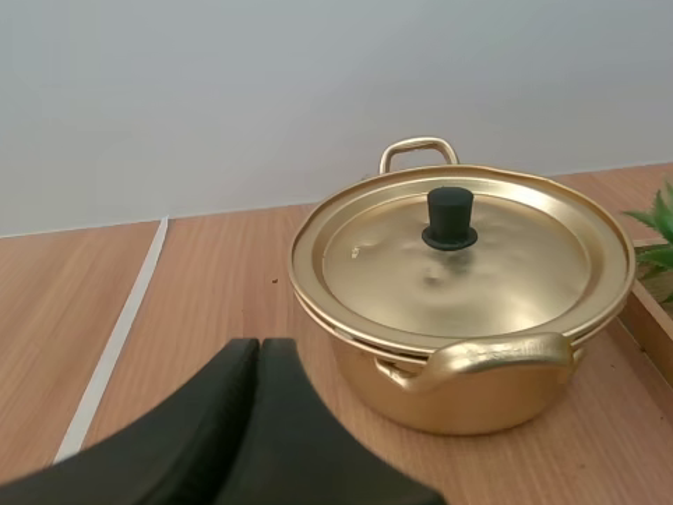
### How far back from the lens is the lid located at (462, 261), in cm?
26.6cm

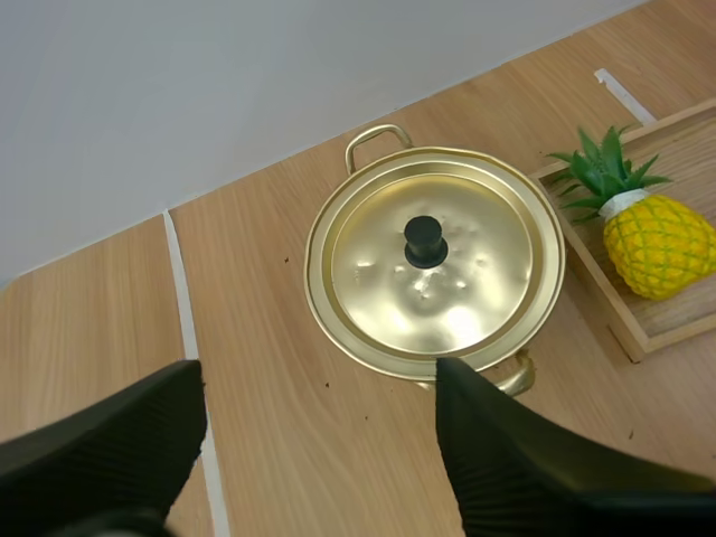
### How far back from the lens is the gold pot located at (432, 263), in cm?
27.8cm

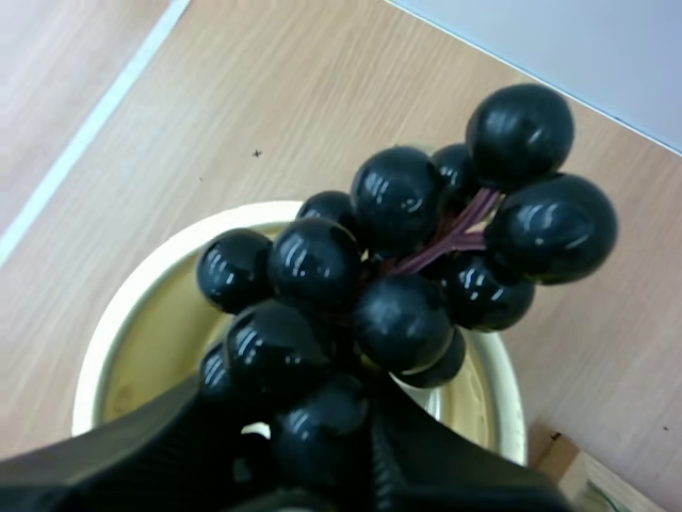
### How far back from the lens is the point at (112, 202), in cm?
25.1cm

